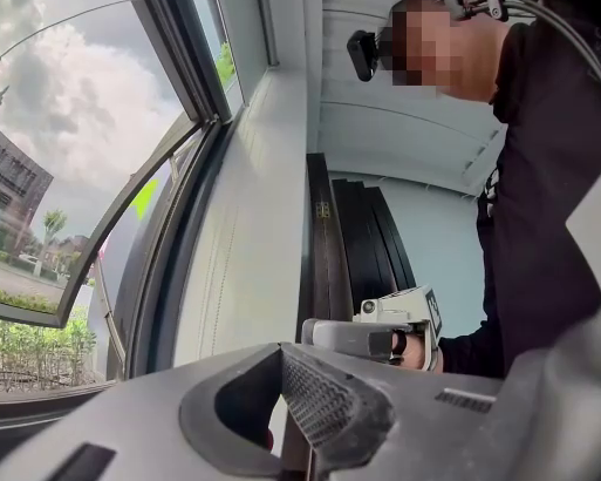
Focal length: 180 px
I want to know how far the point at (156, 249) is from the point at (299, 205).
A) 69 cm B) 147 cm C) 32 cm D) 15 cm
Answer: C) 32 cm
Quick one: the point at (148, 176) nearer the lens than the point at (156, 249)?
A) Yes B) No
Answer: B) No
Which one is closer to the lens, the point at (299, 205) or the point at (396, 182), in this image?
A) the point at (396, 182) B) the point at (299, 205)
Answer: B) the point at (299, 205)
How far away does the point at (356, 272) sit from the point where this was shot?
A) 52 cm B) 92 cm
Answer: A) 52 cm
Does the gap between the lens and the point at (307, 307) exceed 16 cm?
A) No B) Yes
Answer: B) Yes
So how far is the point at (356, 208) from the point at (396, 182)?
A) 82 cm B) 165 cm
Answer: B) 165 cm
